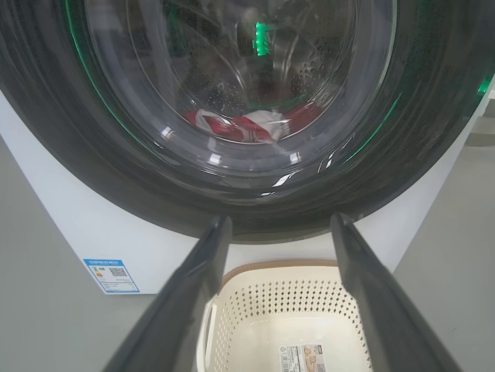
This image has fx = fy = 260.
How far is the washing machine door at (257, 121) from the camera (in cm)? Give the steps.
Real size ≈ 47.2 cm
Endpoints: (23, 121), (467, 121)
Size in pixels = 467 - 23 = 444 px
Distance from the camera = focal length * real size / size in pixels = 260 * 47.2 / 444 = 27.6 cm
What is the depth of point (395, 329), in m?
0.062
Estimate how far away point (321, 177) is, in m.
0.341
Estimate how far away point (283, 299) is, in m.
0.507
